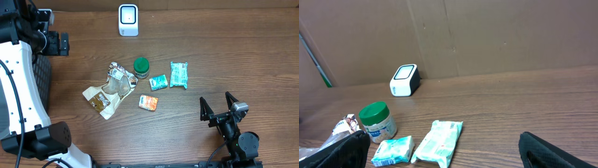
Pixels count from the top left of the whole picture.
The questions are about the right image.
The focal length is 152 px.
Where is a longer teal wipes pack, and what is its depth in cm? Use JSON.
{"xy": [439, 141], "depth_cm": 31.3}
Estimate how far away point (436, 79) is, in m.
0.67
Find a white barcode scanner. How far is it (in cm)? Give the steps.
Position in the image: (404, 80)
Edges: (390, 81), (420, 79)
Apparent span = sqrt((420 - 390)^2 + (81 - 79)^2) = 30 px
Actual span: about 11.9 cm
Distance from the camera = focal length * actual span / apparent span = 152 * 11.9 / 30 = 60.3 cm
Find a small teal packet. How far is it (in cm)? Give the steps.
Position in the image: (393, 150)
Edges: (374, 154), (413, 148)
Apparent span = sqrt((413 - 374)^2 + (154 - 148)^2) = 39 px
Actual span: about 8.0 cm
Distance from the camera = focal length * actual span / apparent span = 152 * 8.0 / 39 = 31.2 cm
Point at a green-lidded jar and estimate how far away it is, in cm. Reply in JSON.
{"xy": [377, 122], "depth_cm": 34.8}
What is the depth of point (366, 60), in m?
0.77
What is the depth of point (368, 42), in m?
0.71
